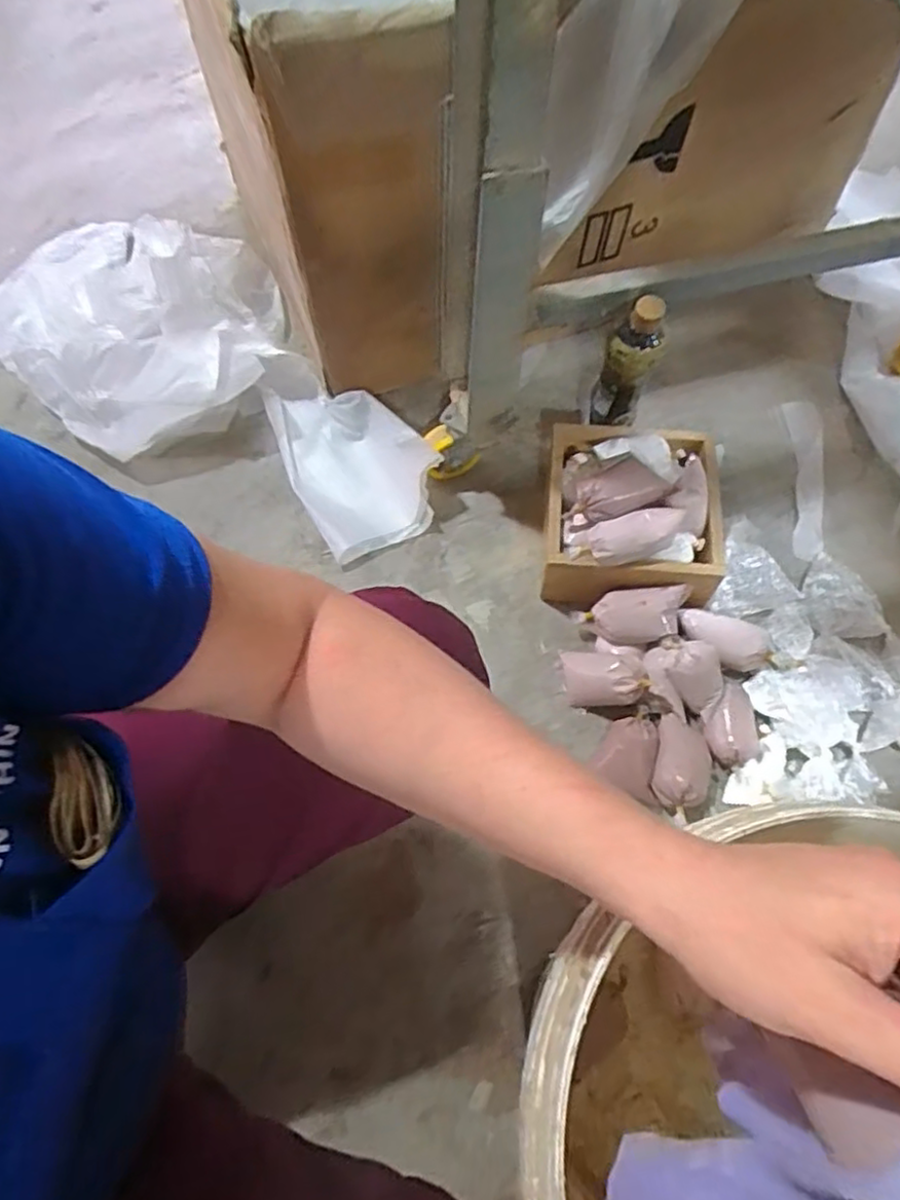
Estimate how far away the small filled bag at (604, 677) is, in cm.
72.2
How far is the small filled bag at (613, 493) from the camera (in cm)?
72.4
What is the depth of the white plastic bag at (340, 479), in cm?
85.7
